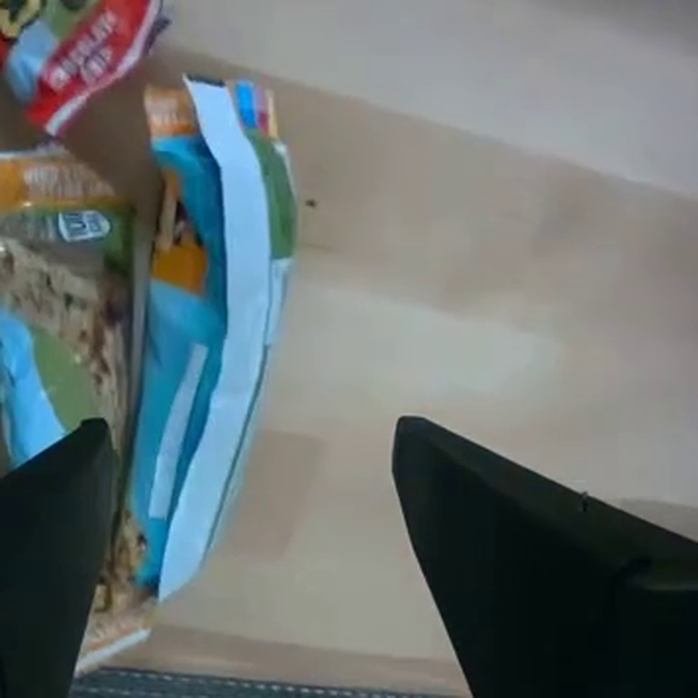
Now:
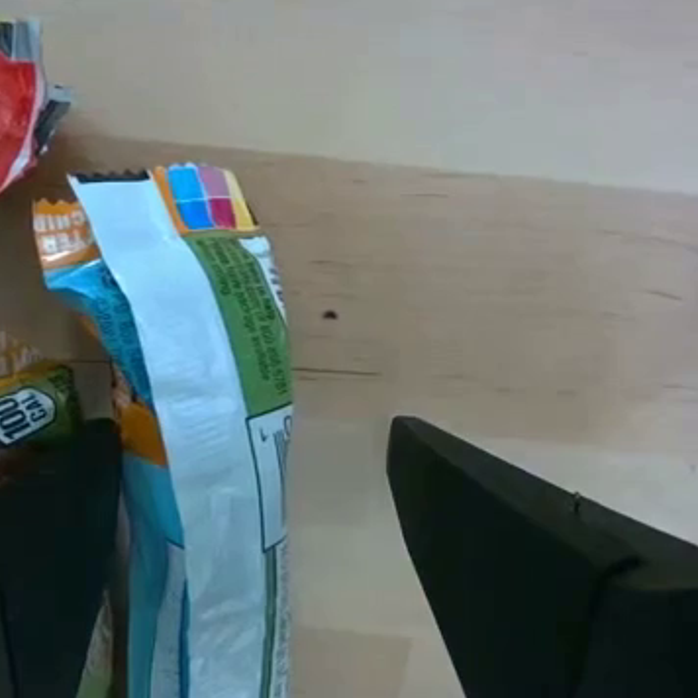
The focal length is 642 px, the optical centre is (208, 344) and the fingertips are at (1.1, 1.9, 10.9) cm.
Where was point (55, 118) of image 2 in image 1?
[162, 30]
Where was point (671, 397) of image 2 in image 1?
[515, 289]
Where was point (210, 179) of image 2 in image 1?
[259, 94]
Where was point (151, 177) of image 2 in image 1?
[226, 85]
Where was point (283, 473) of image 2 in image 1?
[282, 303]
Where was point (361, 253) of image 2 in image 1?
[337, 163]
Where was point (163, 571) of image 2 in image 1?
[184, 359]
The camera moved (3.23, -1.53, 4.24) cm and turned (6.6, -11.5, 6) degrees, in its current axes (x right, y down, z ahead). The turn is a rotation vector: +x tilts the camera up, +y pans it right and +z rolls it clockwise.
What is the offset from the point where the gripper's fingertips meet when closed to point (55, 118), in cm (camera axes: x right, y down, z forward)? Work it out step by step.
Match in image 1: (162, 30)
Lens distortion: small
Corrected for the turn = (162, 30) rotated by (-6.6, 11.5, -6) degrees = (263, 116)
Parallax in x = 263 - 55 = 208 px
Pixels from centre = 263 - 208 = 55 px
Depth = (focal length * move right - pixels from centre * move ahead) / parallax = (642 * 3.23 - 55 * 4.24) / 208 = (2073.66 - 233.2) / 208 = 1840.46 / 208 = 8.8 cm
Right of the camera = (x - centre x) * depth / focal length = (55 - 208) * 8.8 / 642 = -2.1 cm
Down from the camera = (y - centre y) * depth / focal length = (118 - 344) * 8.8 / 642 = -3.1 cm
Offset = (right, down, depth) - fingertips = (-2.1, -3.1, 8.8) - (1.1, 1.9, 10.9) = (-3.2, -5.0, -2.1) cm
Is that point where the fingertips would close? no
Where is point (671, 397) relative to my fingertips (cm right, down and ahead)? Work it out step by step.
Match in image 1: (515, 289)
Lens distortion: small
Corrected for the turn = (515, 289) rotated by (-6.6, 11.5, -6) degrees = (685, 318)
Parallax in y = 318 - 397 = -79 px
Pixels from centre = 318 - 344 = -26 px
Depth = (focal length * move down - pixels from centre * move ahead) / parallax = (642 * (-1.53) - (-26) * 4.24) / (-79) = (-982.26 - (-110.24)) / (-79) = -872.02 / (-79) = 11.0 cm
Right of the camera ≈ 8.1 cm
Down from the camera ≈ 0.9 cm
Offset = (right, down, depth) - fingertips = (8.1, 0.9, 11.0) - (1.1, 1.9, 10.9) = (7.0, -1.0, 0.1) cm
Is that point where the fingertips would close? no
